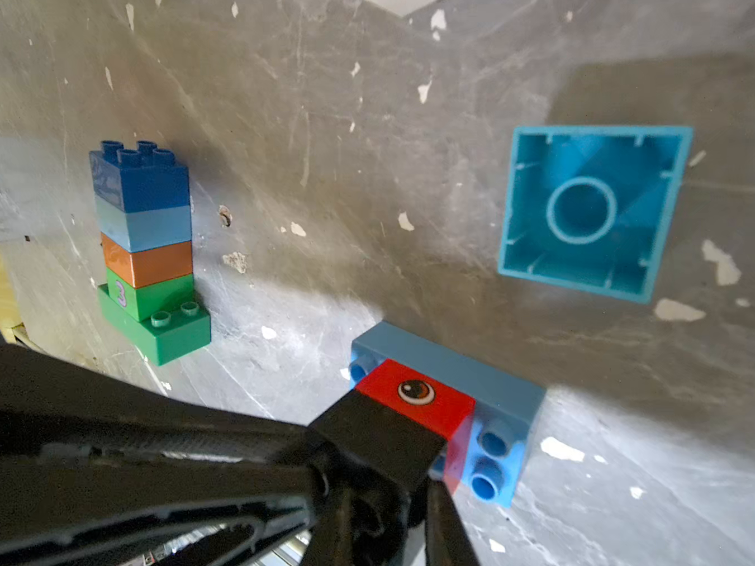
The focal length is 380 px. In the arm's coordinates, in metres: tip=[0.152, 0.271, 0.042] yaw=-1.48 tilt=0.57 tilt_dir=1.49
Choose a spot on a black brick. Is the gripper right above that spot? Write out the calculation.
Black brick: pixel (380, 444)
Going straight down, the gripper lands at: (384, 502)
Offset right in the picture ≈ -0.001 m
Offset up in the picture ≈ 0.017 m
Picture right, in the arm's axes = (cos(yaw), sin(yaw)) = (cos(-1.48), sin(-1.48)) = (0.091, -0.996)
Picture up, in the arm's axes = (-sin(yaw), cos(yaw)) = (0.996, 0.091)
Move = offset right * picture right + offset up * picture up = -0.001 * (0.091, -0.996) + 0.017 * (0.996, 0.091) = (0.017, 0.003) m
New position = tip + move = (0.152, 0.271) + (0.017, 0.003) = (0.169, 0.274) m
Distance to move = sqrt(0.017^2 + 0.003^2) = 0.017 m
Lined up (within 0.02 m)? 0.017 < 0.02, so yes
